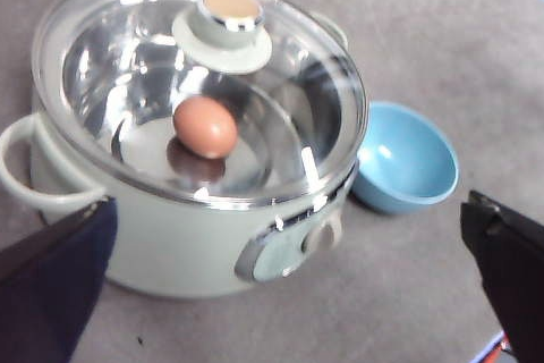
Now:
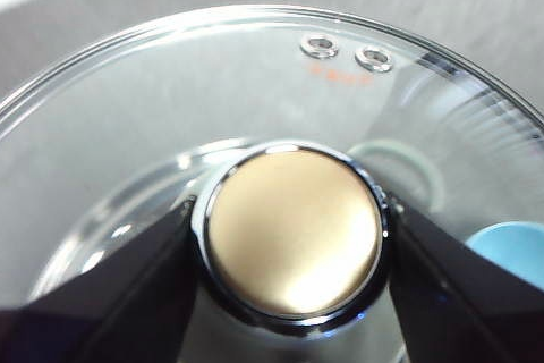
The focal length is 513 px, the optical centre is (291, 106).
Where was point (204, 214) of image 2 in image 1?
moved
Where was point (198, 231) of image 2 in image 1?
moved
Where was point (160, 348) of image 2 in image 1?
on the gripper
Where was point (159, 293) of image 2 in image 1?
on the gripper
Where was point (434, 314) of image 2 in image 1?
on the gripper
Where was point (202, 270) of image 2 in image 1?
on the gripper
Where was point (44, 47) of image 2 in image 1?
out of view
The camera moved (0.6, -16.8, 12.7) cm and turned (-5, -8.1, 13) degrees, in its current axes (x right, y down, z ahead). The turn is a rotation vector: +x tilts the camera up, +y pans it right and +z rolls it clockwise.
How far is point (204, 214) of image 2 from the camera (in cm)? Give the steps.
Match in image 1: it moved, so can't triangulate
Depth ≈ 10.9 cm
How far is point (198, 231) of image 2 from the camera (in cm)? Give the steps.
Match in image 1: it moved, so can't triangulate
Depth ≈ 11.1 cm
